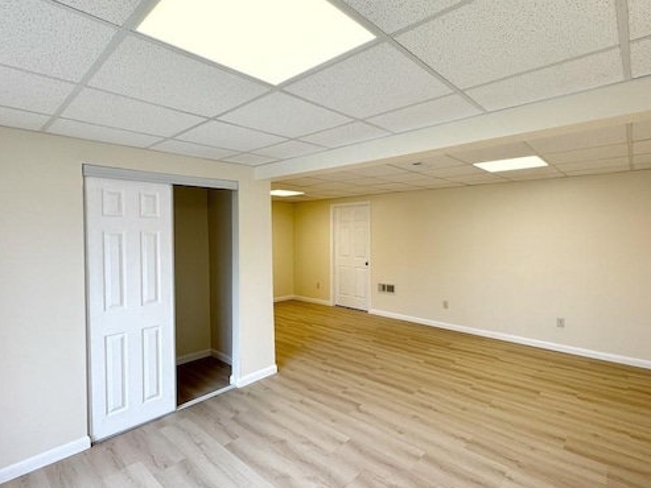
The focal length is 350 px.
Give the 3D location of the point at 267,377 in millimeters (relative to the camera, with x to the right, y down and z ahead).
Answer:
(-619, 1468, 3840)

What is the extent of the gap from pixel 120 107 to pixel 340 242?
18.1 feet

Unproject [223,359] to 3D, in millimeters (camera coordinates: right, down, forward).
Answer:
(-1283, 1482, 4531)

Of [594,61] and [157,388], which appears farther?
[157,388]

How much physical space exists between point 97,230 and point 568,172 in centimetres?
475

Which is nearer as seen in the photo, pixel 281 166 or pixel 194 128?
pixel 194 128

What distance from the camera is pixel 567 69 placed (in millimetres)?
1450

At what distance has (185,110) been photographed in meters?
2.02

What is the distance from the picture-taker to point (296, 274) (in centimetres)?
822

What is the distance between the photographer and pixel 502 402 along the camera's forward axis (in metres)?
3.12

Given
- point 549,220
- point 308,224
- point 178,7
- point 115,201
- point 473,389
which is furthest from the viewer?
point 308,224

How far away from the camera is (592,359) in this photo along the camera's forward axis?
160 inches

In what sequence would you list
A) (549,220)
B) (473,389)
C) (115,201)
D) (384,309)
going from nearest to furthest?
(115,201) → (473,389) → (549,220) → (384,309)

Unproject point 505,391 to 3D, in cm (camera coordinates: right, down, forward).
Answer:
(179, 146, 334)

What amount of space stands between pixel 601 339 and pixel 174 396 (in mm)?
4805

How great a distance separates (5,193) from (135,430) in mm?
1992

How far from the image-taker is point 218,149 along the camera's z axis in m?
2.96

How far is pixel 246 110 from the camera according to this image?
2.02m

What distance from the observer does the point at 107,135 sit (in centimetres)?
255

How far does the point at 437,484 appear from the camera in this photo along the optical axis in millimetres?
2139

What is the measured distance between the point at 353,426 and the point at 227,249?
243 centimetres

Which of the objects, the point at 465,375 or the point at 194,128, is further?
the point at 465,375

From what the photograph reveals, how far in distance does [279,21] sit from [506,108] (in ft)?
4.64
